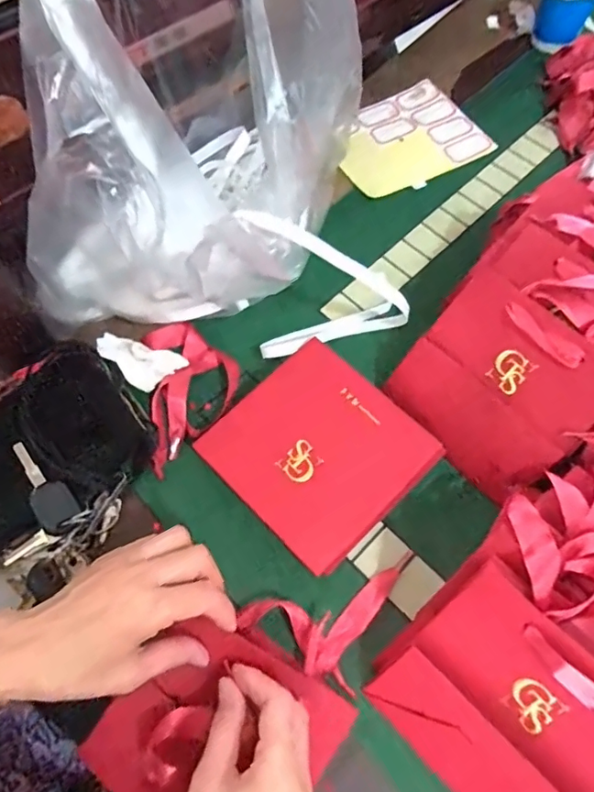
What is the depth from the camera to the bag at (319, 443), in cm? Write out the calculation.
Edge pixels: (255, 387), (384, 516)
Actual size across the view ≈ 14.6 cm
Apparent size = √((384 − 255)² + (516 − 387)²) = 182 px
Focal length ≈ 530 px
Depth = focal length × actual size ÷ apparent size = 530 × 14.6 ÷ 182 = 42.5 cm
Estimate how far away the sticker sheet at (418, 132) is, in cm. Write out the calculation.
Edge pixels: (342, 173), (463, 112)
Actual size across the view ≈ 15.2 cm
Apparent size = √((463 − 342)² + (173 − 112)²) = 136 px
Depth = focal length × actual size ÷ apparent size = 530 × 15.2 ÷ 136 = 59.2 cm
